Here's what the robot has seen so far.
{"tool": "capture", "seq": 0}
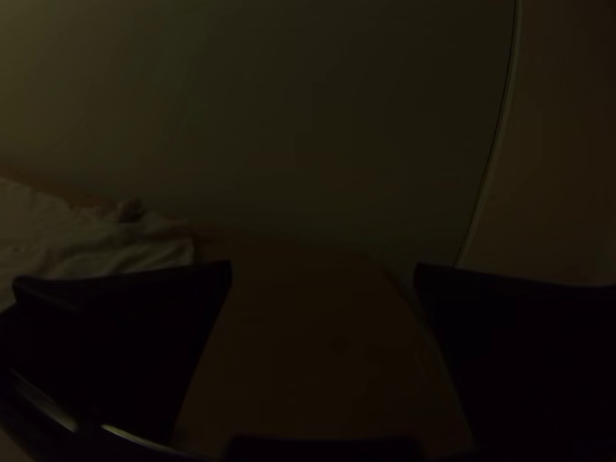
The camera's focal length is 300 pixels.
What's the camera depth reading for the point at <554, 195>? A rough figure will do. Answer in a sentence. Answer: The camera sees the point at <554, 195> at a depth of 0.61 m.
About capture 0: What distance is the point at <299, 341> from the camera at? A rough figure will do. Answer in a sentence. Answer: In camera coordinates, the point at <299, 341> has a depth of 0.30 m.
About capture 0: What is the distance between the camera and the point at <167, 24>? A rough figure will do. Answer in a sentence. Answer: Looking through the camera, the point at <167, 24> is about 0.41 m away.
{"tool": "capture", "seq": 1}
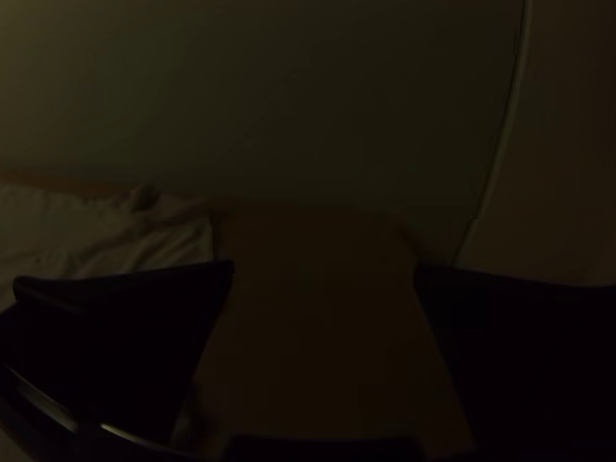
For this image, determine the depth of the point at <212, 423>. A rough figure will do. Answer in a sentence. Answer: From where the picture was taken, the point at <212, 423> is about 0.19 m away.
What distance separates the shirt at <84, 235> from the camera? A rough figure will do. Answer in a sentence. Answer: Along the camera's viewing axis, the shirt at <84, 235> is 0.34 m out.
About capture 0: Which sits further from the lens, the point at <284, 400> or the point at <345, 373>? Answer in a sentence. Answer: When the point at <345, 373> and the point at <284, 400> are compared by camera distance, the farther is the point at <345, 373>.
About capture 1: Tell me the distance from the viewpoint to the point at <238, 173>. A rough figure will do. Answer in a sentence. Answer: The distance from the camera to the point at <238, 173> comes out to 0.56 m.
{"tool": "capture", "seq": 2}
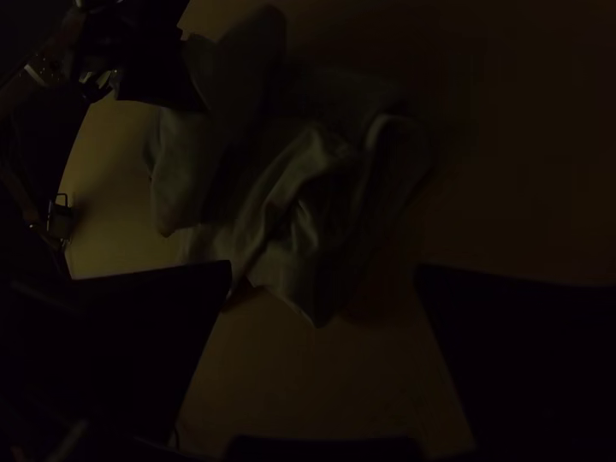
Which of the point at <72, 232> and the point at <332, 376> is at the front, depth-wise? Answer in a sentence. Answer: When the point at <72, 232> and the point at <332, 376> are compared by distance to the camera, the closer is the point at <332, 376>.
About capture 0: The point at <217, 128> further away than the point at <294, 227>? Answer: no
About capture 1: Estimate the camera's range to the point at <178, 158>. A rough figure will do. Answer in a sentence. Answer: The point at <178, 158> has a depth from the camera of 0.53 m.
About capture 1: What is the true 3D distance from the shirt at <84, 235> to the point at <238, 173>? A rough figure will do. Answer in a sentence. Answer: distance from the shirt at <84, 235> to the point at <238, 173> is roughly 0.32 m
